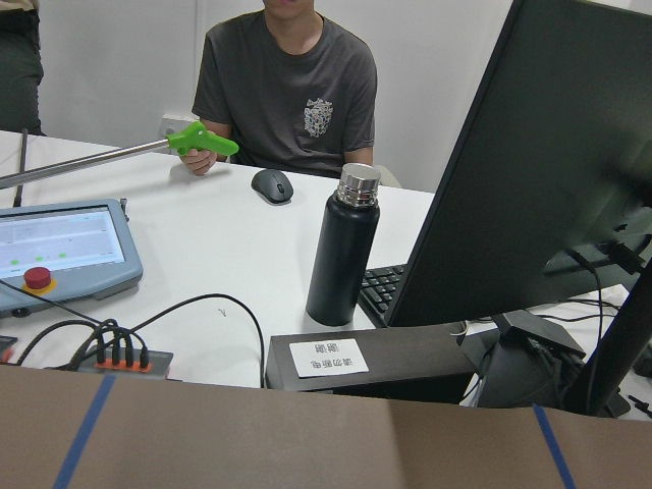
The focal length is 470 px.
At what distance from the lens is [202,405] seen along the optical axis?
15.47 inches

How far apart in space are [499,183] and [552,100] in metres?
0.076

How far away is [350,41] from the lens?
1189mm

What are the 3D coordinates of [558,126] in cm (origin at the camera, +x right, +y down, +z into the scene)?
(19.2, -9.6, 38.7)

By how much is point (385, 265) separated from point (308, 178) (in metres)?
0.323

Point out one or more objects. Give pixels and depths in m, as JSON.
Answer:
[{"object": "black bottle", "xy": [343, 246], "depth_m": 0.591}, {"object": "person", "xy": [286, 83], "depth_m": 1.185}]

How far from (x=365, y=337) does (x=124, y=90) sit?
203.5cm

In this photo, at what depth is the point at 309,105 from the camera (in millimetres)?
1211

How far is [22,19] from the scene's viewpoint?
128.4 cm

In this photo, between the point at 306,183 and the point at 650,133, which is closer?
the point at 650,133

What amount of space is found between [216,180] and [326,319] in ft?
1.435

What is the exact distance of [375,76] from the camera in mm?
1241

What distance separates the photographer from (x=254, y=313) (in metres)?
0.650

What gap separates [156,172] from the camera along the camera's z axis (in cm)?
92.9

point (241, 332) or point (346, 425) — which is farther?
point (241, 332)

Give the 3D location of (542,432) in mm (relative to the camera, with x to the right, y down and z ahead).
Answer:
(200, 176, 435)

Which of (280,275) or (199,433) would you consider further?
(280,275)

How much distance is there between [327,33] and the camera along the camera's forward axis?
3.851ft
